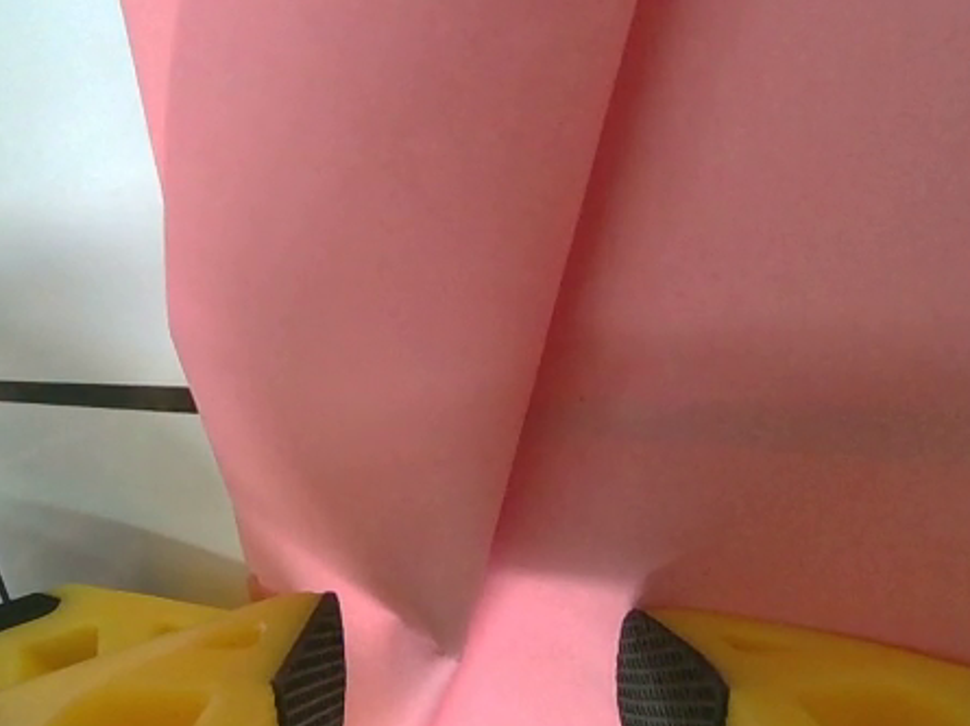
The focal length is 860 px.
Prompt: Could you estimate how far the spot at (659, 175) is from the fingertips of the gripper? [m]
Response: around 0.054 m

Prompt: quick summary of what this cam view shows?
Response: A wrist-camera view of yellow gripper fingers with black ridged tips at the bottom, with a folded pink sheet filling most of the frame and a white surface with a dark stripe at the left.

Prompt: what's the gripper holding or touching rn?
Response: folded sheet-like material, pink

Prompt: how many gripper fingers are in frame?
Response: There are two gripper fingers in frame.

